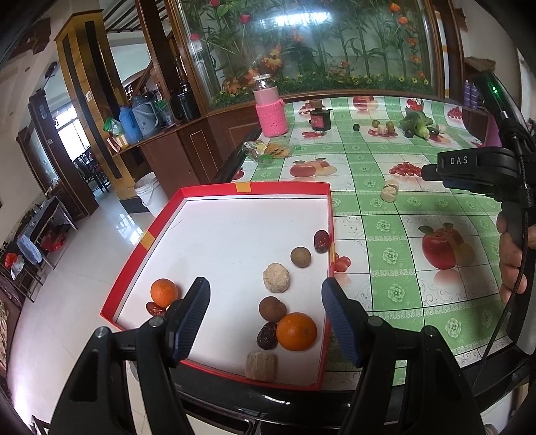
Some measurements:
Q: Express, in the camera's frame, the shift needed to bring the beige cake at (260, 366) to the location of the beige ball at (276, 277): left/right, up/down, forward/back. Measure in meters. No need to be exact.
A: right by 0.01, then up by 0.06, then forward by 0.06
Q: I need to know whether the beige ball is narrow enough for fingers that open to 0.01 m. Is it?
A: no
